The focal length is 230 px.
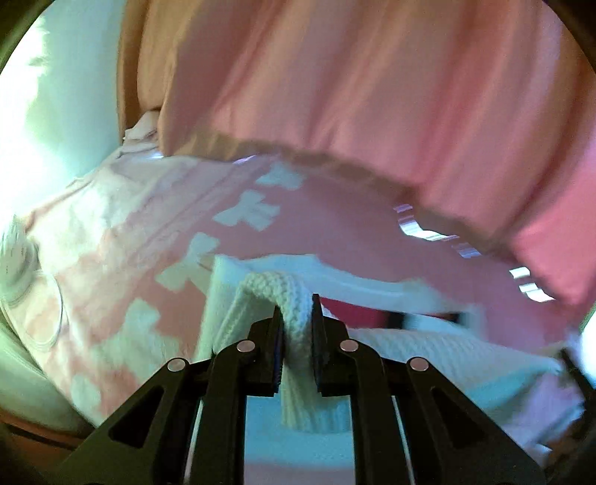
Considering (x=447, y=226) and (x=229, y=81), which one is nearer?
(x=229, y=81)

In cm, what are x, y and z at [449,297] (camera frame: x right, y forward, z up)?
(30.5, 37.9, -10.6)

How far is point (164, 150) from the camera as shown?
43.0 centimetres

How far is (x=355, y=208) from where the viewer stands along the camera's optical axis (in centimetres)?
49.0

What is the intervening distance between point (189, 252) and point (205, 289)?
69 mm

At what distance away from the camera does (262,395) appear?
66 millimetres

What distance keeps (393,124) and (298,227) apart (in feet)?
0.981

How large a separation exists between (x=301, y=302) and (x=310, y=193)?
402 mm

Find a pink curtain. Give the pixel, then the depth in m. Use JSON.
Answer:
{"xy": [354, 82], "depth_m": 0.360}

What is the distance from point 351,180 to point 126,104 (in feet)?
2.035

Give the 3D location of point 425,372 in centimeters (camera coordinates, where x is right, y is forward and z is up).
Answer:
(4.4, 6.1, -4.3)

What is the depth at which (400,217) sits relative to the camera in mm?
518

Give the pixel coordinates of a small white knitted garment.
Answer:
(459, 356)

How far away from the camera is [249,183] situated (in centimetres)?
45.9

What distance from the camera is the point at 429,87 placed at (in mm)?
321

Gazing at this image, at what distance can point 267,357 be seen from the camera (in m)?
0.076

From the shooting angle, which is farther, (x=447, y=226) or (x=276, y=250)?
(x=447, y=226)

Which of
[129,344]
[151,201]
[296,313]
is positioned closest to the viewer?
[296,313]

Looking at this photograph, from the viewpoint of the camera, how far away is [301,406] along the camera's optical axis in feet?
0.302
